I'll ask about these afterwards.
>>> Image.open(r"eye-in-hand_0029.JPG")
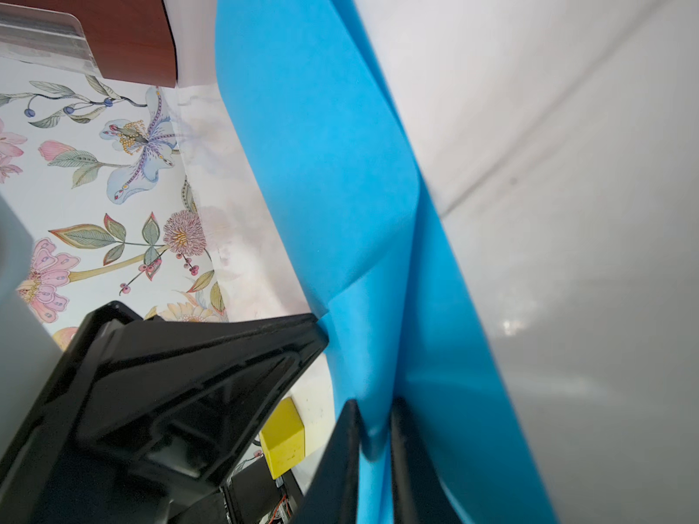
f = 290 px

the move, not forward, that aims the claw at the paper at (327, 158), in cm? 1.1 to the left, then 7.2 up
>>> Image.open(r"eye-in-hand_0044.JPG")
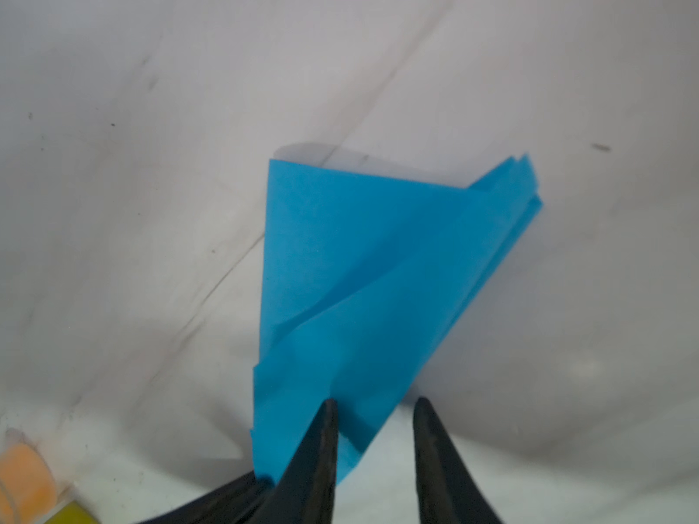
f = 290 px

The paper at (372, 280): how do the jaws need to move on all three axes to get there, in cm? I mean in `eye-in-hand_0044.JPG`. 0.1 to the right, then 3.8 up, then 1.6 forward
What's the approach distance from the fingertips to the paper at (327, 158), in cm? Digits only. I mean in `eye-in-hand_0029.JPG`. 1.9
